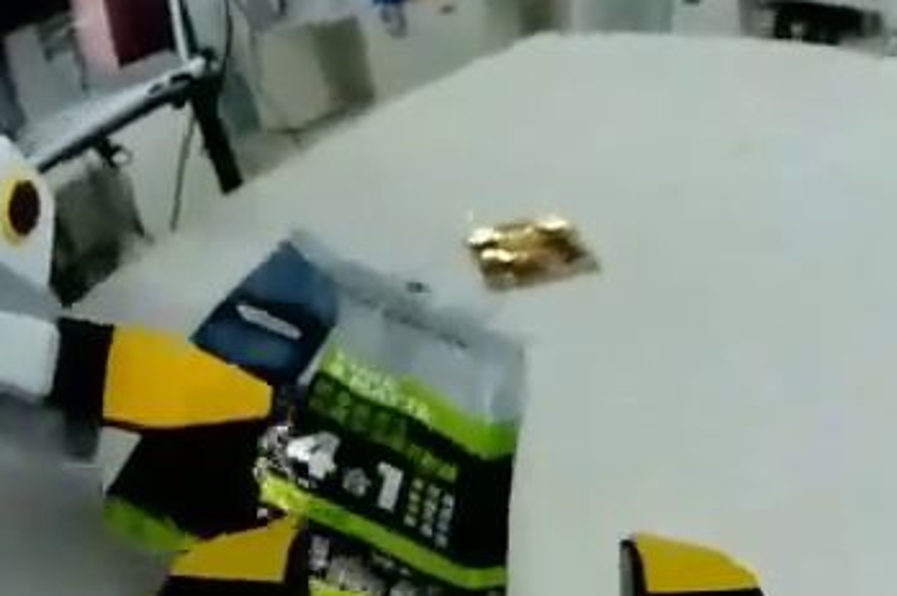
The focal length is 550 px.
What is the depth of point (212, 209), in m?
0.482
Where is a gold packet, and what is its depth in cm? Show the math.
Pixel: (520, 250)
Endpoints: (475, 262), (581, 241)
Apparent span = √((581 - 475)² + (262 - 241)²) = 108 px
Real span ≈ 6.3 cm
Distance = focal length · real span / apparent span = 550 · 6.3 / 108 = 32.1 cm
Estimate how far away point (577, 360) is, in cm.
23.3
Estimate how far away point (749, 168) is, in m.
0.361
